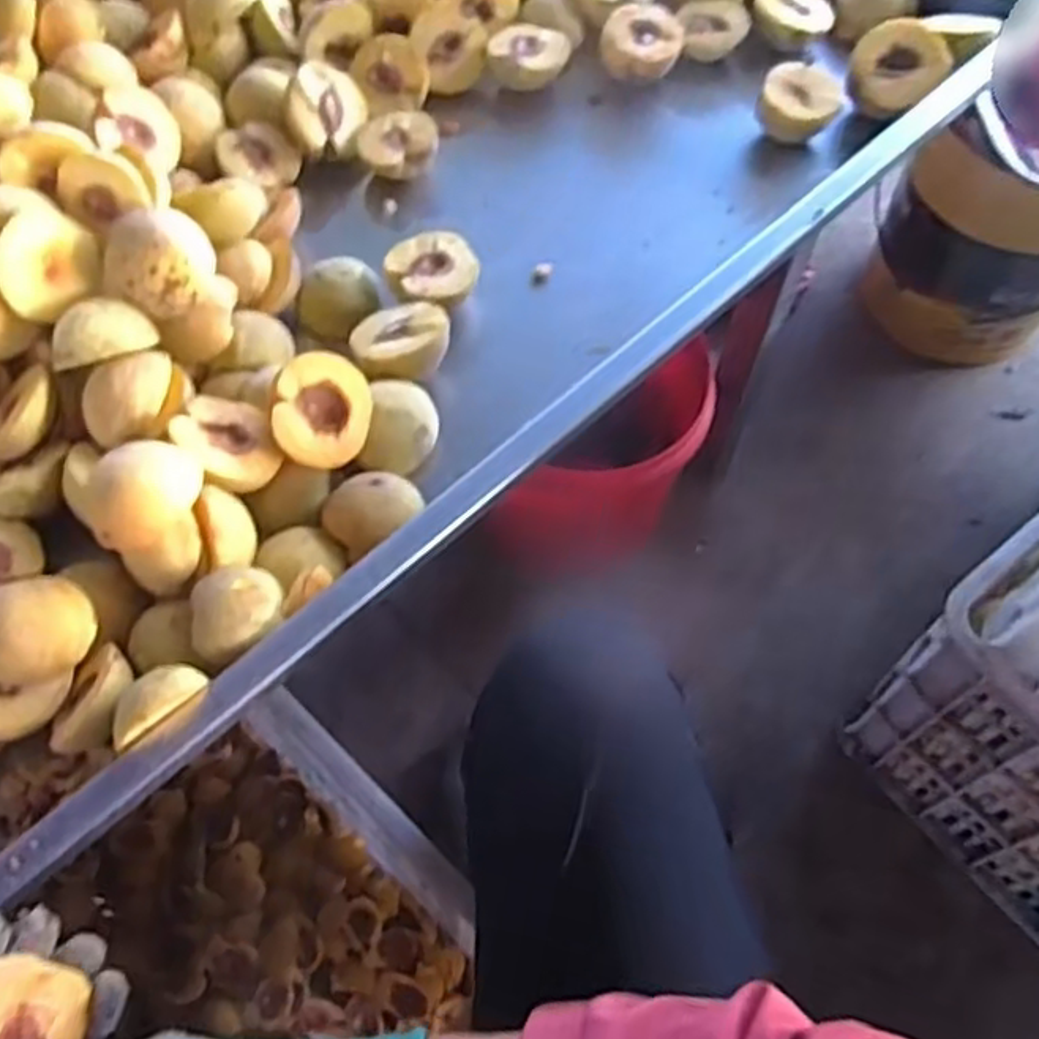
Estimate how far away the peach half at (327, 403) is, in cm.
58.9
